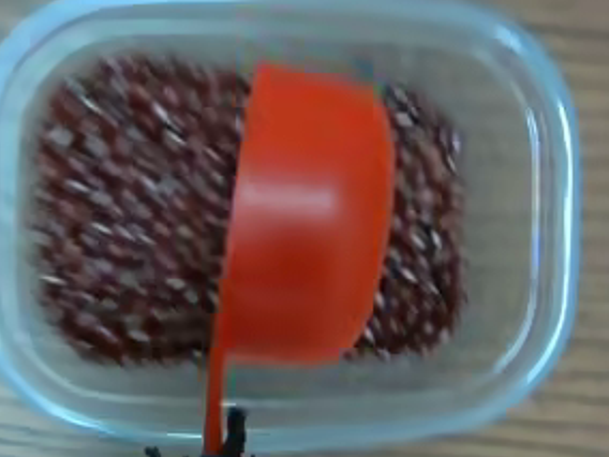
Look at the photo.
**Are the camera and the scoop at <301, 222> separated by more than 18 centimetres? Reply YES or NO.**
NO

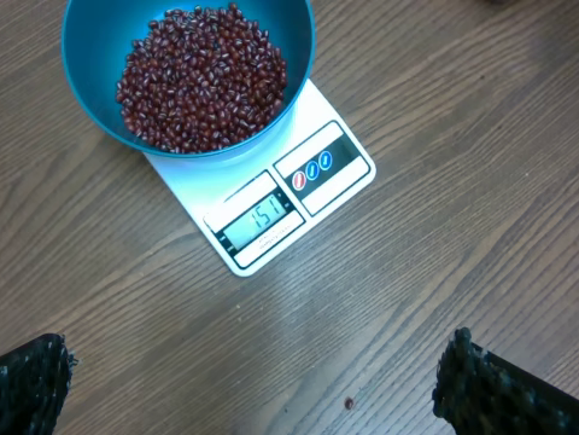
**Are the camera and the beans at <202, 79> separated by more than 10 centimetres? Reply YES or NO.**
YES

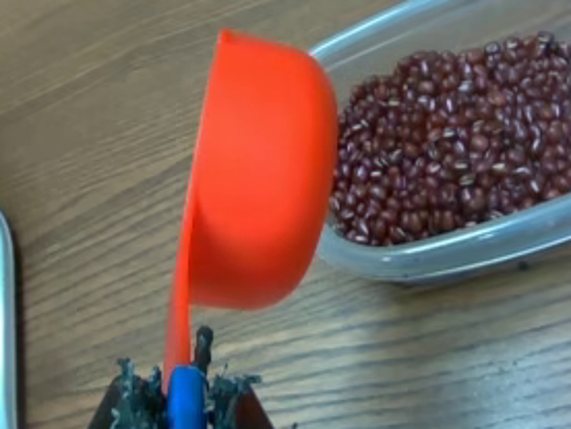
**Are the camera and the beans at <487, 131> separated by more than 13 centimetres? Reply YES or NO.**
YES

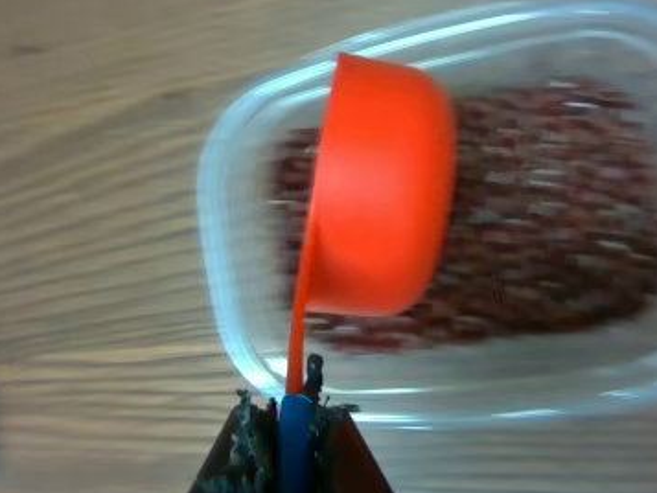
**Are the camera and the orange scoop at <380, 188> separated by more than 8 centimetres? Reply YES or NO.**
YES

